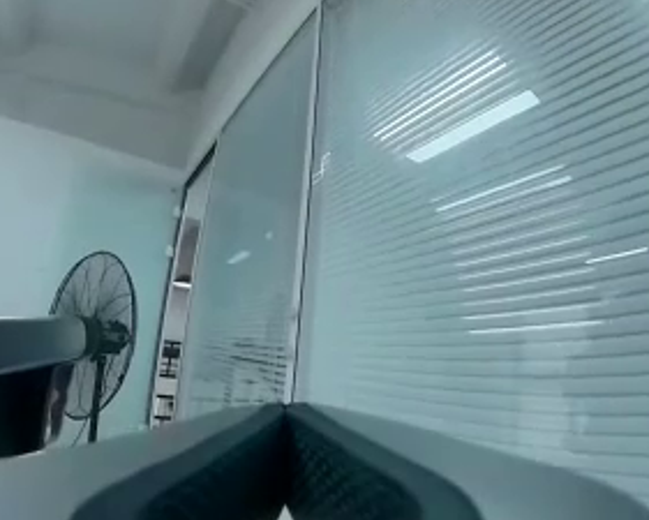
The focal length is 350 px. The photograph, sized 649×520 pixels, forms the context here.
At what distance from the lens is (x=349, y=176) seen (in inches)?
32.94

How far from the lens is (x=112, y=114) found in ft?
7.464

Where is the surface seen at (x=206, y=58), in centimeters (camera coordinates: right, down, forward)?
(-94.2, -164.5, 247.2)

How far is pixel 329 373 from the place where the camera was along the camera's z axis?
0.757m

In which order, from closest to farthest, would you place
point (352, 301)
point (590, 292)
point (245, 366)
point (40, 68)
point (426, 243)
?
point (590, 292) → point (426, 243) → point (352, 301) → point (245, 366) → point (40, 68)

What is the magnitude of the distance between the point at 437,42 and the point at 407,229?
41.9 centimetres

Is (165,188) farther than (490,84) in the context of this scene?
Yes

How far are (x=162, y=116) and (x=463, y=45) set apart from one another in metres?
2.621

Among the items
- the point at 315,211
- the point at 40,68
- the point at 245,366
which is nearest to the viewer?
the point at 315,211

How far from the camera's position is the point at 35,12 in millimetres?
1725

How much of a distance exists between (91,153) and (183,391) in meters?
1.845

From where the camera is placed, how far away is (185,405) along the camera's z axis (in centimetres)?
147.6

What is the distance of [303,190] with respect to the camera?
3.166 ft

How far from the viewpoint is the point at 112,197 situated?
2197mm

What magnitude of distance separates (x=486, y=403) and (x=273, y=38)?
5.270 feet

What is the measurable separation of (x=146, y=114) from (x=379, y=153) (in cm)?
247.9

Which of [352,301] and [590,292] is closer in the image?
[590,292]

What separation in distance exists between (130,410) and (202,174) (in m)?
1.750

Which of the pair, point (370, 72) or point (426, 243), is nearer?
point (426, 243)

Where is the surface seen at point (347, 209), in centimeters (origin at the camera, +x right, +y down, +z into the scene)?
(5.6, -12.0, 82.1)

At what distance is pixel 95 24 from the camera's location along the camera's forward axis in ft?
6.449

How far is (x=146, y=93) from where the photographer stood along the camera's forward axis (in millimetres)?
2473

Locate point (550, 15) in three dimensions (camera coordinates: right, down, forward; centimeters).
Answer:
(38.9, -39.7, 45.3)
